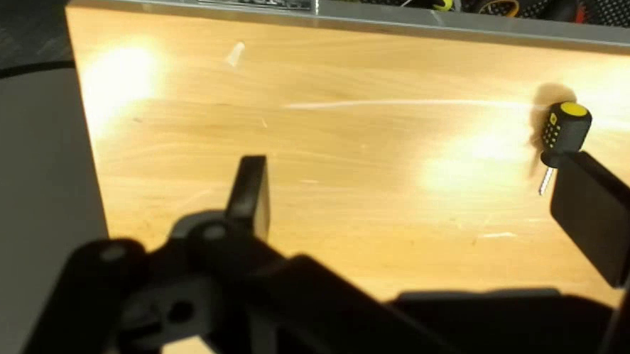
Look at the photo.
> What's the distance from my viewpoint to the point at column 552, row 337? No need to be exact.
8cm, roughly.
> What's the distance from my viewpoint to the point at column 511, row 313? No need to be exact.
9cm, roughly.
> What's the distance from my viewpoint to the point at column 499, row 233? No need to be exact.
54cm, roughly.
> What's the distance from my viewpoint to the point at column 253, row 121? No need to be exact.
47cm, roughly.
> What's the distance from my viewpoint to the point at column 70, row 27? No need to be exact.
41cm, roughly.
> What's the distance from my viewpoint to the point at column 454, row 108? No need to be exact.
46cm, roughly.
